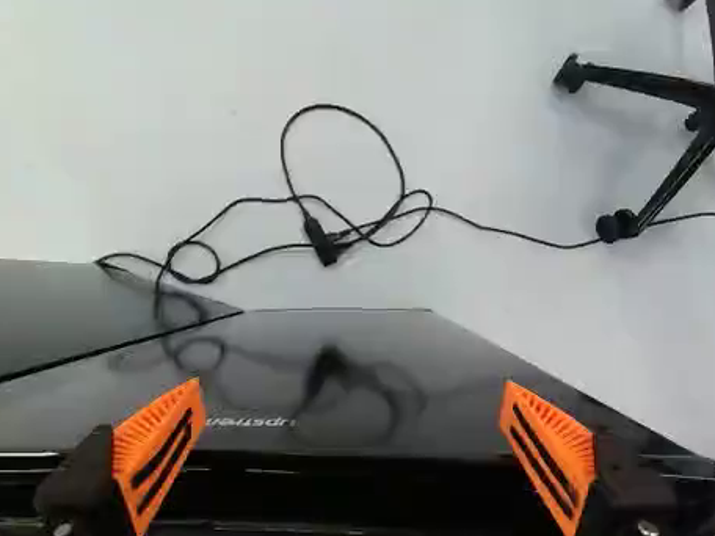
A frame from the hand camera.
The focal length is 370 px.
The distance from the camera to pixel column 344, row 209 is 0.958 m.
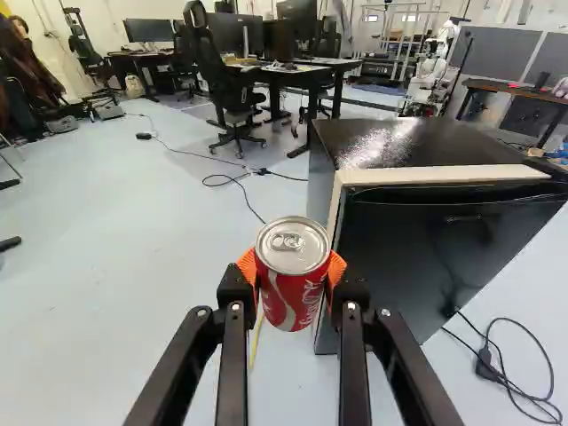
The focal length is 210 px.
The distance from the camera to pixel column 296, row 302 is 0.168 m.
